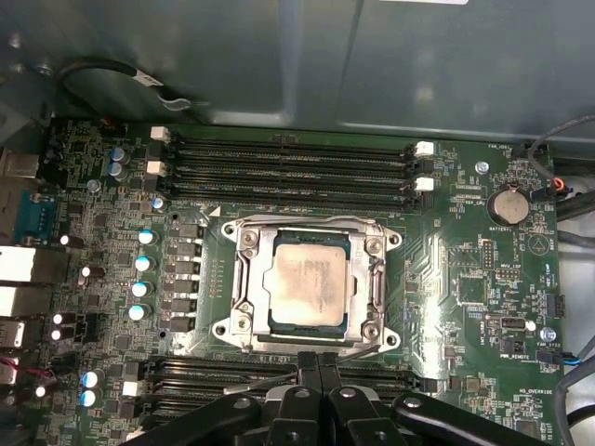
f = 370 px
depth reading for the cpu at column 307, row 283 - 8 inches
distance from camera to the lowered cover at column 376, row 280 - 8 inches
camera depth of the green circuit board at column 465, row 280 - 8 inches
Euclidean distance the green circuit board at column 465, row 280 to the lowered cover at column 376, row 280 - 2 inches
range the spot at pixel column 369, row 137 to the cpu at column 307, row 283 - 4 inches
